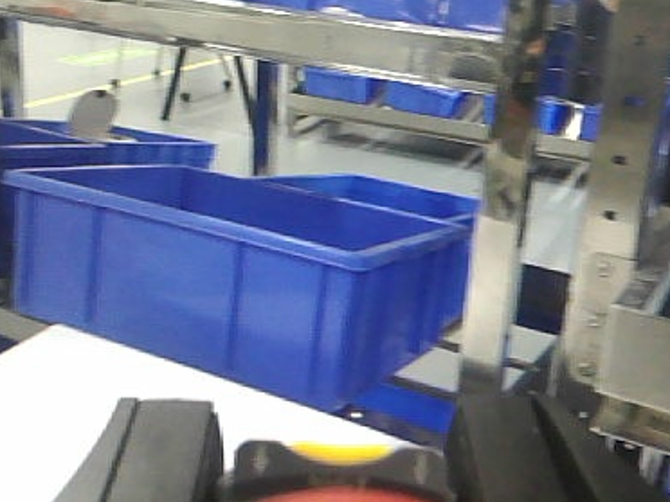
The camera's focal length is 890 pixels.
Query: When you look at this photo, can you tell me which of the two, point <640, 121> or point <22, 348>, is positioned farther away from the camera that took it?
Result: Point <22, 348>
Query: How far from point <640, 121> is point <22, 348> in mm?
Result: About 611 mm
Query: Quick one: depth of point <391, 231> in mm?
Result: About 1167 mm
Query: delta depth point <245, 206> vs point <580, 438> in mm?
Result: About 1161 mm
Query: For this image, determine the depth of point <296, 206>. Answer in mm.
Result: About 1230 mm
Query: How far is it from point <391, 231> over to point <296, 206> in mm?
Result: About 147 mm
